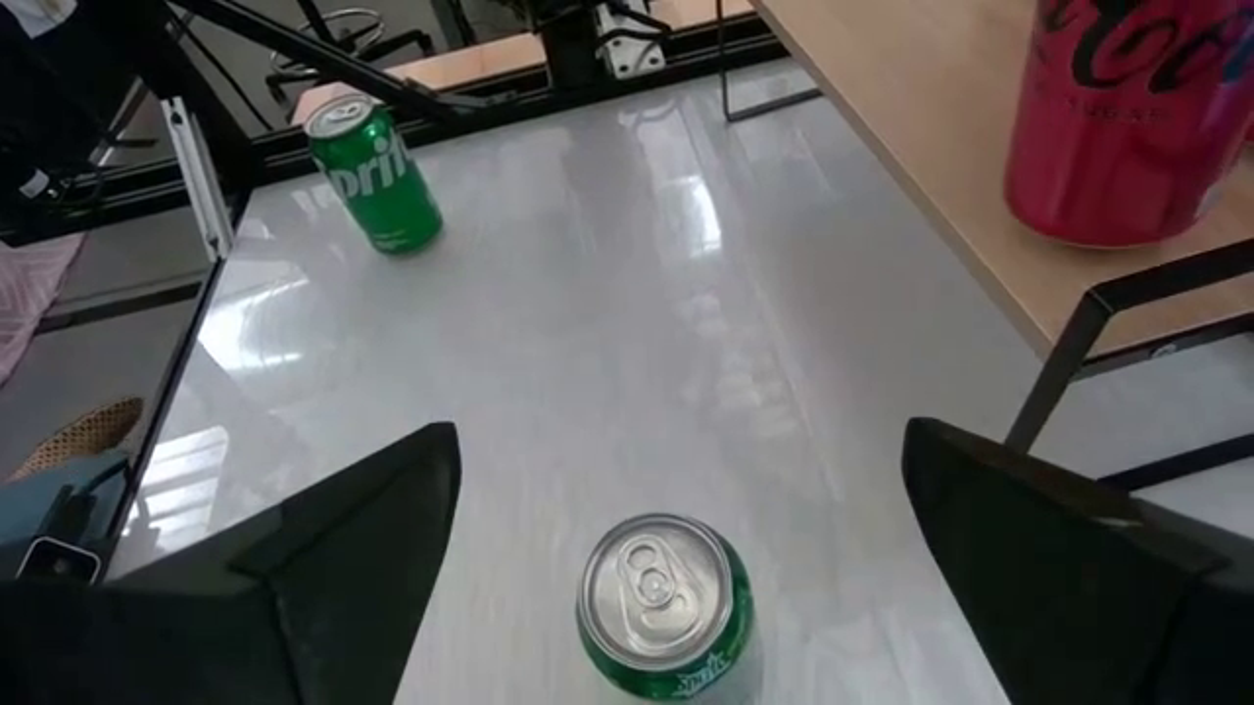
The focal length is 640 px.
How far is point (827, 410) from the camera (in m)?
0.390
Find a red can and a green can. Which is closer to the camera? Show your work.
Red can: pixel (1139, 87), depth ≈ 18.8 cm
Green can: pixel (363, 159), depth ≈ 47.7 cm
Compare the depths: 18.8 < 47.7
Answer: red can
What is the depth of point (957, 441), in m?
0.094
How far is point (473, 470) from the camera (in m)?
0.411
